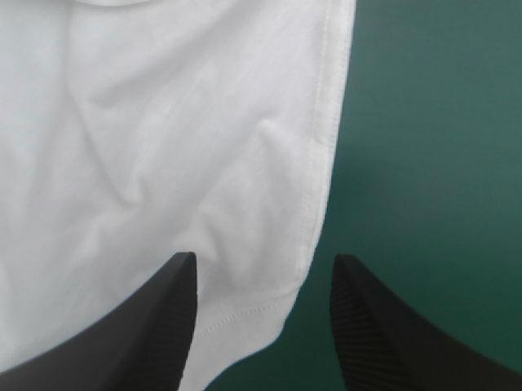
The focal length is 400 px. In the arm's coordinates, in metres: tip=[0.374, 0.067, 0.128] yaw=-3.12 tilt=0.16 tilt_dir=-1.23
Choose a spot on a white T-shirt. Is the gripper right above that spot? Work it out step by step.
White T-shirt: at (169, 125)
Spot straight below the gripper: (268, 232)
Error right in the image ≈ -0.040 m
Error up in the image ≈ 0.043 m
Image right, in the arm's axes = (cos(yaw), sin(yaw)) = (cos(-3.12), sin(-3.12)) = (-1.000, -0.022)
Image up, in the arm's axes = (-sin(yaw), cos(yaw)) = (0.022, -1.000)
Move = error right * image right + error up * image up = -0.040 * (-1.000, -0.022) + 0.043 * (0.022, -1.000) = (0.041, -0.042) m
New position = tip + move = (0.374, 0.067) + (0.041, -0.042) = (0.415, 0.025) m
Distance to move = sqrt(0.041^2 + (-0.042)^2) = 0.059 m
Lined up (within 0.02 m)? 0.059 >= 0.02, so no
